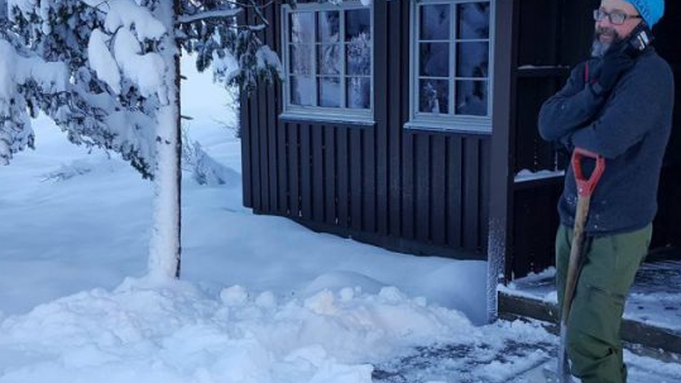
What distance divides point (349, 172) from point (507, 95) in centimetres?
367

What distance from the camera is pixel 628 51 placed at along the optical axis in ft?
12.4

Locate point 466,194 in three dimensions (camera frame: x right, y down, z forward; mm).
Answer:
(1150, 23, 8309)

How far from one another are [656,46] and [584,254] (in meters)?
3.77

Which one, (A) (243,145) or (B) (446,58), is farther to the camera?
(A) (243,145)

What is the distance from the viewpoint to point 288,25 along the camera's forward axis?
33.3 ft

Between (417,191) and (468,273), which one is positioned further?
(417,191)

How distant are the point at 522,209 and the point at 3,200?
10573 millimetres

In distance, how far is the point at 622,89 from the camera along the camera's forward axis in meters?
3.70

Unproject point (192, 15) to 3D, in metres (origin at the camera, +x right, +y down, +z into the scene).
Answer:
(-1.07, -1.27, 6.71)

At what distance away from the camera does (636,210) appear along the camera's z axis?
3.83 metres

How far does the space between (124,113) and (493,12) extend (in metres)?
3.32

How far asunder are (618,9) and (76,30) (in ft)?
16.0

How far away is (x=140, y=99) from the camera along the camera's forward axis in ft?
24.7

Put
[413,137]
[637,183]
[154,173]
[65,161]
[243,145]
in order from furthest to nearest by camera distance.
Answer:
[65,161], [243,145], [413,137], [154,173], [637,183]

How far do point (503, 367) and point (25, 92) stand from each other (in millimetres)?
4256

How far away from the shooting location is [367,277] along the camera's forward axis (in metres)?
7.32

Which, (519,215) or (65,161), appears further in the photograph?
(65,161)

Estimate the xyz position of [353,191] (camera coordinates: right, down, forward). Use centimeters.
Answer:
(13, 0, 953)

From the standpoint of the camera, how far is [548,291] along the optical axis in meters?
6.14

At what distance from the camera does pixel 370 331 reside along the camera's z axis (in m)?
5.90

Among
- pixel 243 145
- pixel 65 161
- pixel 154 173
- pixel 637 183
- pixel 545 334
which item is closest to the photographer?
pixel 637 183

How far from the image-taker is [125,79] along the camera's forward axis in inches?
252
